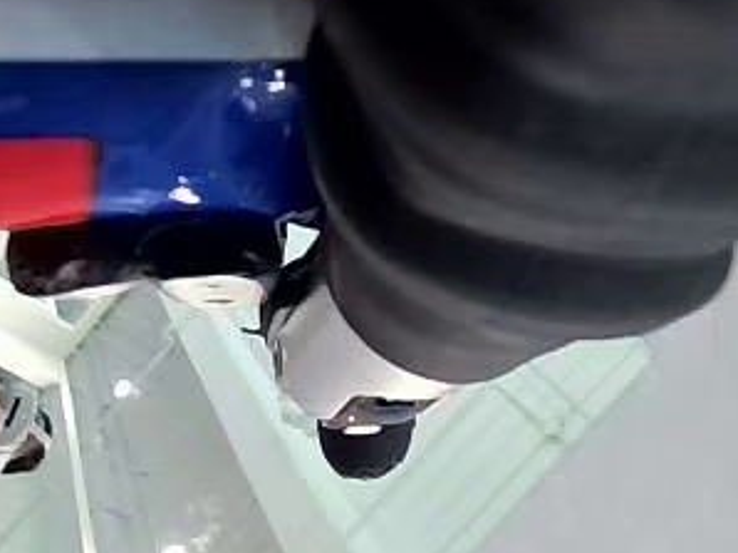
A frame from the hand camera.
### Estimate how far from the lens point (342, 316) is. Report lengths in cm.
8.7 centimeters

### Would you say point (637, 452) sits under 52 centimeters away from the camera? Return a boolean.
false

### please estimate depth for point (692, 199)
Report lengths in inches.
2.4 inches

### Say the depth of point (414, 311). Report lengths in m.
0.078 meters

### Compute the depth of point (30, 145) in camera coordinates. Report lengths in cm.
7.0 centimeters

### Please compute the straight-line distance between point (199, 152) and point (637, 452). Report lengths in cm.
89.5 centimeters

